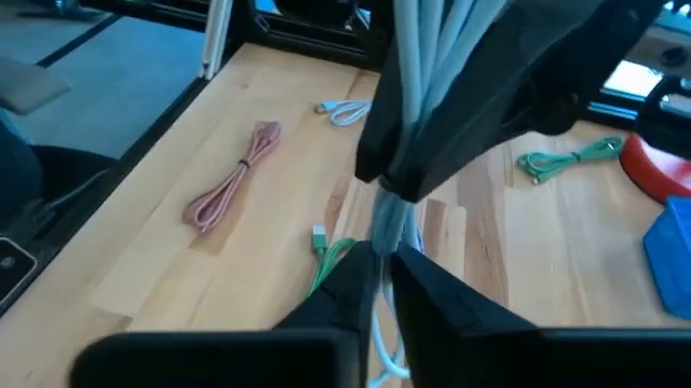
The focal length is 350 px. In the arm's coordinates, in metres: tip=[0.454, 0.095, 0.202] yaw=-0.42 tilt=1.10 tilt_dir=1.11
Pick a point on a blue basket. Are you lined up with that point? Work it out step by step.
Blue basket: at (665, 238)
Spot straight below the gripper: (386, 253)
Error right in the image ~ 0.316 m
Error up in the image ~ 0.140 m
Image right, in the arm's axes = (cos(yaw), sin(yaw)) = (cos(-0.42), sin(-0.42)) = (0.913, -0.408)
Image up, in the arm's axes = (-sin(yaw), cos(yaw)) = (0.408, 0.913)
Move = error right * image right + error up * image up = 0.316 * (0.913, -0.408) + 0.140 * (0.408, 0.913) = (0.346, -0.001) m
Goal = tip + move = (0.454, 0.095) + (0.346, -0.001) = (0.800, 0.094) m
Length of the move = sqrt(0.346**2 + (-0.001)**2) = 0.346 m
Lined up (within 0.02 m)? 0.346 >= 0.02, so no
